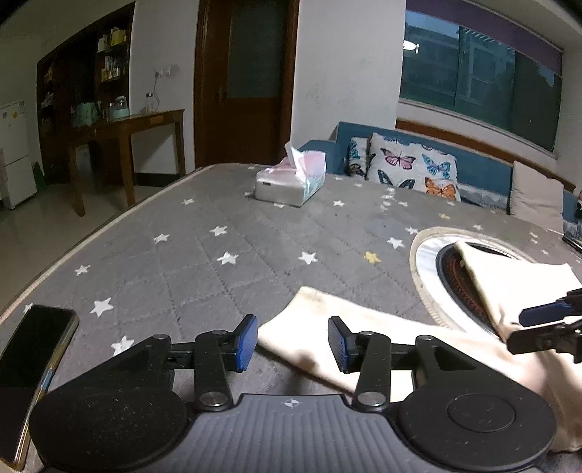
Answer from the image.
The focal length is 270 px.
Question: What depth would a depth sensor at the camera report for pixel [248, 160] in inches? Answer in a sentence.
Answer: From the viewpoint of this photo, pixel [248, 160] is 86.8 inches away.

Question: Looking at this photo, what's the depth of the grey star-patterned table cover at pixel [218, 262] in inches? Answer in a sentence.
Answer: In camera coordinates, the grey star-patterned table cover at pixel [218, 262] has a depth of 11.2 inches.

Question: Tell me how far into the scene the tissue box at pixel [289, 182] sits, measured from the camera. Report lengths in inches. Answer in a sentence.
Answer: The estimated depth of the tissue box at pixel [289, 182] from the camera is 16.0 inches.

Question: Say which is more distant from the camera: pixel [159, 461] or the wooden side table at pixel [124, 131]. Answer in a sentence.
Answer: Of pixel [159, 461] and the wooden side table at pixel [124, 131], the camera is farther from the wooden side table at pixel [124, 131].

